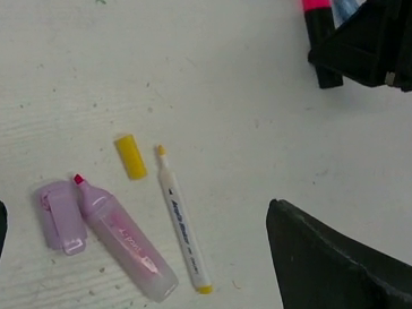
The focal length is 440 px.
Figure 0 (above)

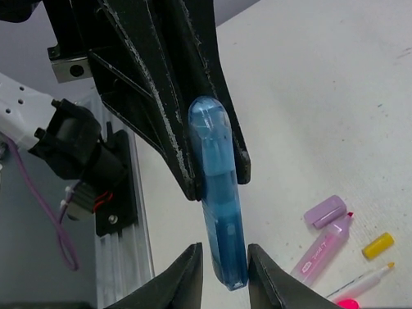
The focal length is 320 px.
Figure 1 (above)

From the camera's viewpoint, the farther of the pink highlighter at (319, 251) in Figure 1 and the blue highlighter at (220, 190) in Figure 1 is the pink highlighter.
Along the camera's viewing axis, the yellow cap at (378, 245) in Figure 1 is thirty-two centimetres out.
